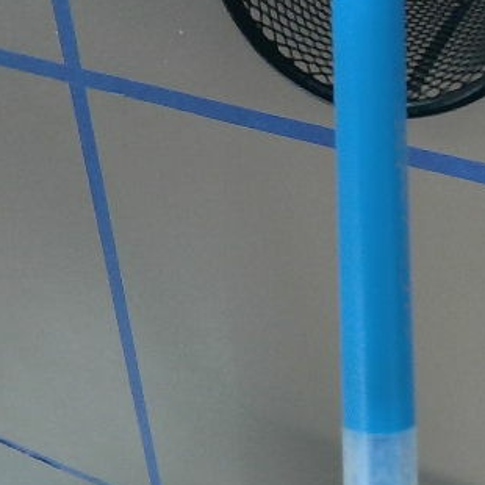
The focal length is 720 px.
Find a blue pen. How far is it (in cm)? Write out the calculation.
Pixel: (370, 7)
Edges: (340, 273), (408, 271)
Size in pixels = sqrt((408 - 340)**2 + (273 - 271)**2) = 68 px
Actual size ~ 1.3 cm
Depth = focal length * actual size / size in pixels = 720 * 1.3 / 68 = 13.8 cm
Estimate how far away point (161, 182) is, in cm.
38.2
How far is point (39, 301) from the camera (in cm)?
49.8
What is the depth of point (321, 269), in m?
0.37
